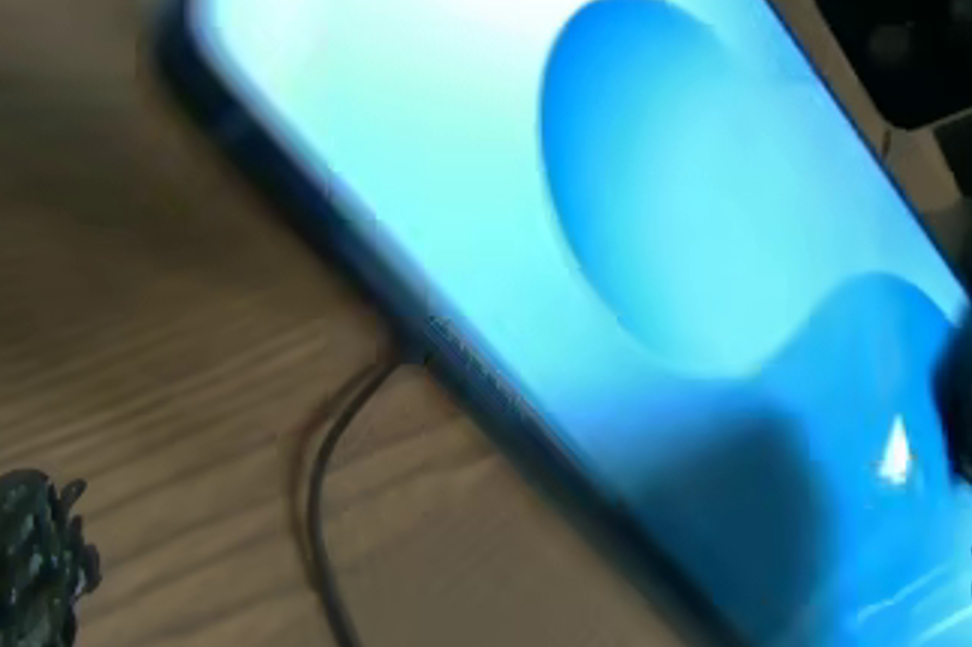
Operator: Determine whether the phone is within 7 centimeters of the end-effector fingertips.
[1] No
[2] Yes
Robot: 2
